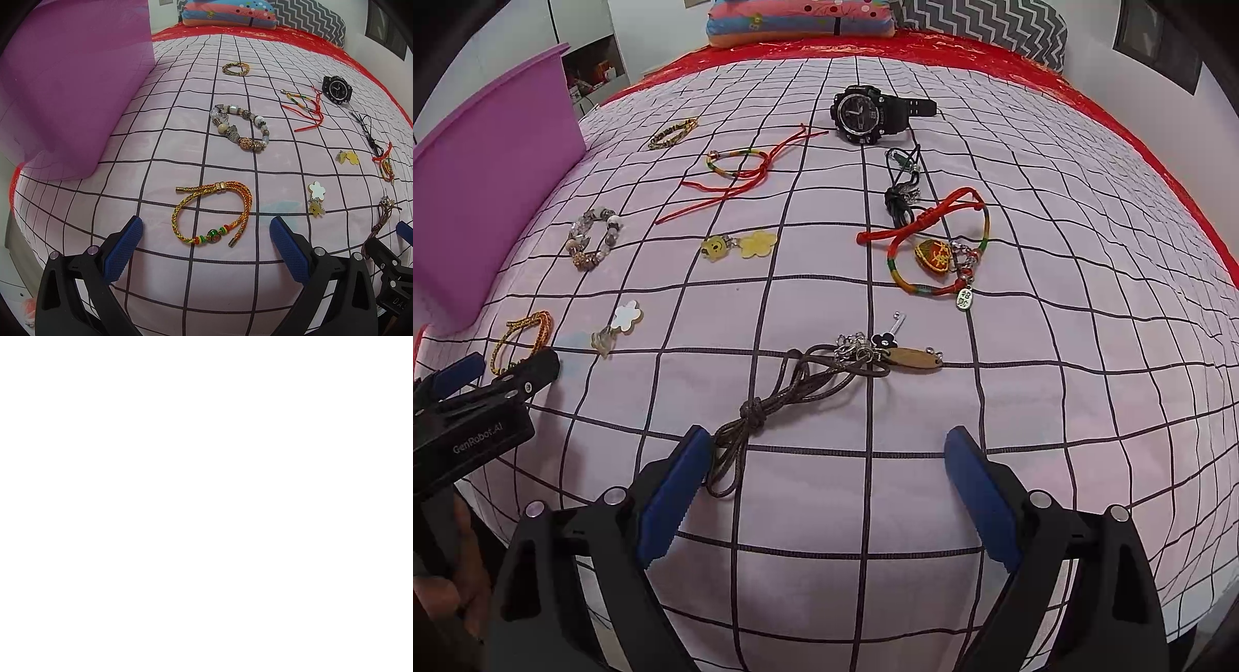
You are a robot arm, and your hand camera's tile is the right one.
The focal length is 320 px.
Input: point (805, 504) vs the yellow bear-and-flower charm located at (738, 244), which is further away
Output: The yellow bear-and-flower charm located at (738, 244) is the farther one.
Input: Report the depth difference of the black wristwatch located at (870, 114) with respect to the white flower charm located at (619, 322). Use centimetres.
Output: By about 6.1 centimeters.
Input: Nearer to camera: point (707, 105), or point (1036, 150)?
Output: Point (1036, 150) sits closer.
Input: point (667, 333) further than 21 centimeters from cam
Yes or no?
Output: no
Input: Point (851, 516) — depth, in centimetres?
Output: 10.1 centimeters.
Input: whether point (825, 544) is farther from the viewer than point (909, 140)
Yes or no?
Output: no
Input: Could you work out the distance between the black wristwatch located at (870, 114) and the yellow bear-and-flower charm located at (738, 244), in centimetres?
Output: 16.5 centimeters
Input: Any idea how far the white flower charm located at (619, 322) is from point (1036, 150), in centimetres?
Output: Looks like 38.9 centimeters.
